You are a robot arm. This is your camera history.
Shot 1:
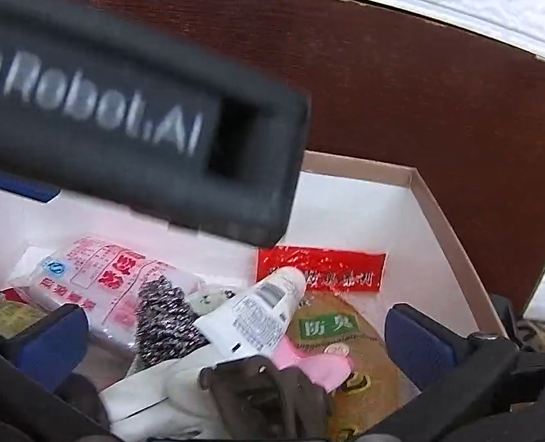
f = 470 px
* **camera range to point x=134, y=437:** 18.2 cm
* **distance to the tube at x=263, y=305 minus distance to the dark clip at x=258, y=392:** 11.0 cm
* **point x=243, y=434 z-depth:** 16.7 cm
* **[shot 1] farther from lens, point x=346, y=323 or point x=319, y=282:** Point x=319, y=282
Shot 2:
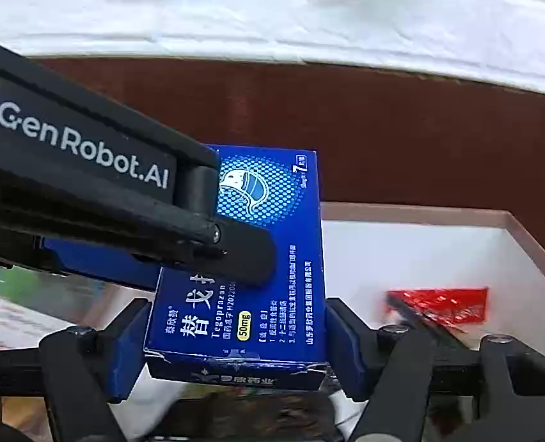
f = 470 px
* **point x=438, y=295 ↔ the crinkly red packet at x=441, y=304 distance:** 0.9 cm
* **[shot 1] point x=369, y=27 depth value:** 29.9 cm
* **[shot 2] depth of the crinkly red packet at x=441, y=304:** 41.5 cm
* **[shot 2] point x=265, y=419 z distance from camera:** 22.3 cm
